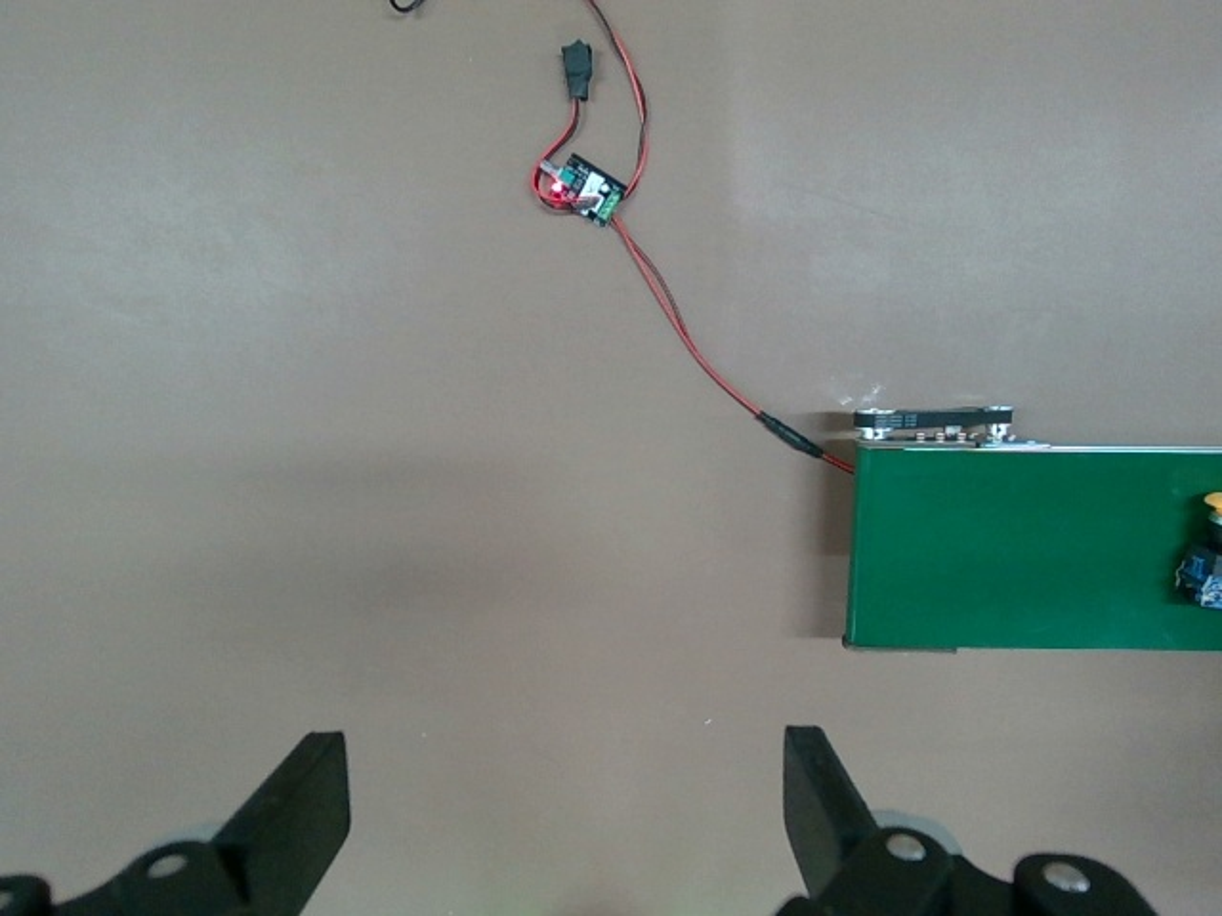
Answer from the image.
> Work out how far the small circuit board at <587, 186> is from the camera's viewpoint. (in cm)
55.3 cm
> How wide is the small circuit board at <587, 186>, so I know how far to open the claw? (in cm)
3.5 cm
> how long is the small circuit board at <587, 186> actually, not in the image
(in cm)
5.1 cm
